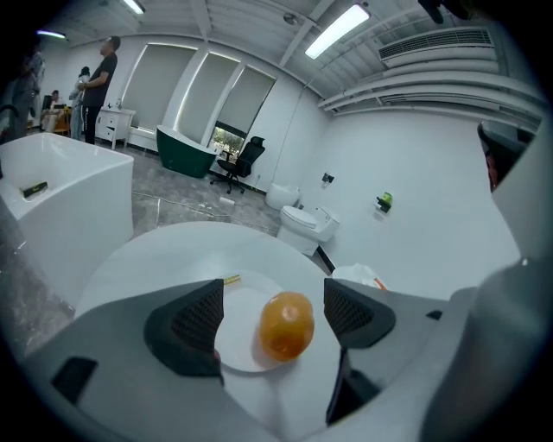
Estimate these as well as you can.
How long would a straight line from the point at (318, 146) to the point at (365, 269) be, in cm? The distance is about 290.9 cm.
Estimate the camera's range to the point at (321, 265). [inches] I'd say 66.6 in.
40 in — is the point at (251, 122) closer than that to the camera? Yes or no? No
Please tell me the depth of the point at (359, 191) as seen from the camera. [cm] It's about 157.9 cm away.
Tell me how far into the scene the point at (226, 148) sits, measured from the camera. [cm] The point at (226, 148) sits about 256.4 cm away.
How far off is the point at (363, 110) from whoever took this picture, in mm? Approximately 1657 mm.
